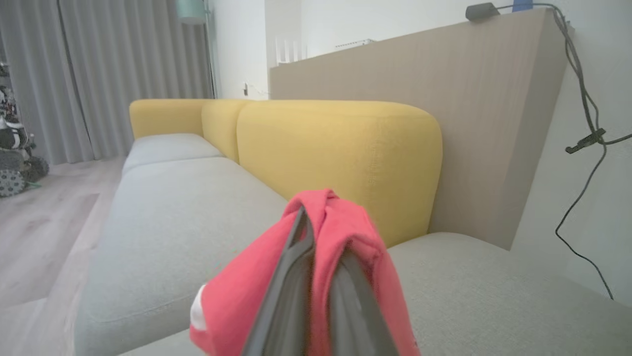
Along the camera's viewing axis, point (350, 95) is 103.2cm out.
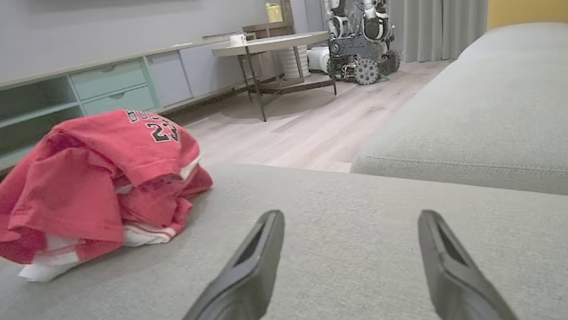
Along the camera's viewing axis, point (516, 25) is 204.4cm out.
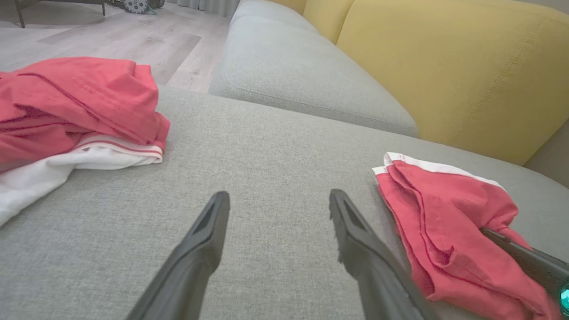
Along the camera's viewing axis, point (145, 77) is 25.3cm out.
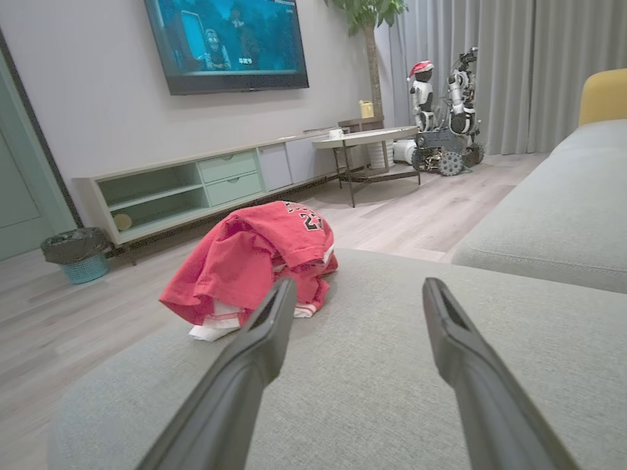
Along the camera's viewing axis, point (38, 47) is 179.9cm out.
